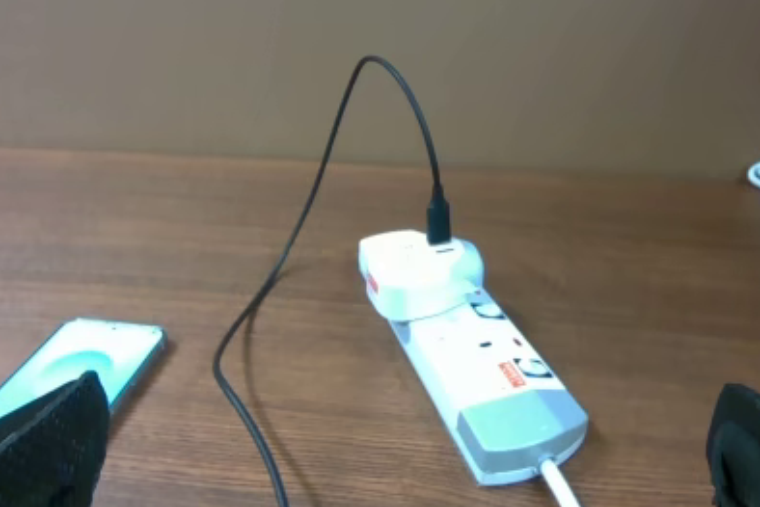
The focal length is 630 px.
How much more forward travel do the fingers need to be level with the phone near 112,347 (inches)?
about 9 in

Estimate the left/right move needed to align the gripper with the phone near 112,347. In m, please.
0.18 m to the left

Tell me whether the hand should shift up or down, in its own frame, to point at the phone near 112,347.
down

